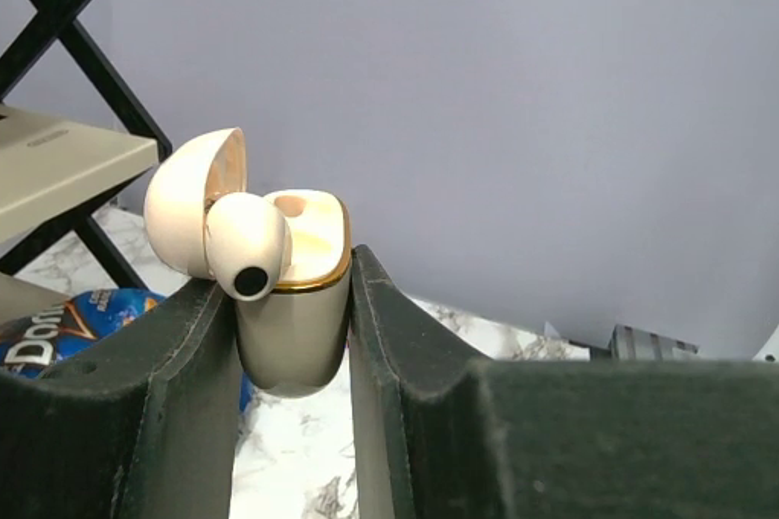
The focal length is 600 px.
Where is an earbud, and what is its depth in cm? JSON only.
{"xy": [249, 237], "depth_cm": 9.7}
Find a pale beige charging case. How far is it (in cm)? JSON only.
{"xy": [290, 330], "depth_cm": 10.6}
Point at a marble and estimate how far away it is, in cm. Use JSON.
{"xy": [293, 493], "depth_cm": 48.4}
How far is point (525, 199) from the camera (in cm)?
71.4
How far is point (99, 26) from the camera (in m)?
0.85
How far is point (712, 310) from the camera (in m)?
0.68
